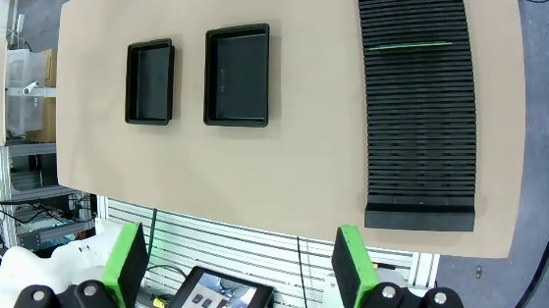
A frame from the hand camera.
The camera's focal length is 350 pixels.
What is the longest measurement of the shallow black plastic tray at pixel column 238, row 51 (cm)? Roughly 19.0 cm
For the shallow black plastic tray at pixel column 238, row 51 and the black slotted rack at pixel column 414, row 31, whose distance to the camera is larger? The shallow black plastic tray
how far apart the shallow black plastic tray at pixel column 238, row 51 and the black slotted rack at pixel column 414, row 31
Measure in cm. Roughly 33.6 cm
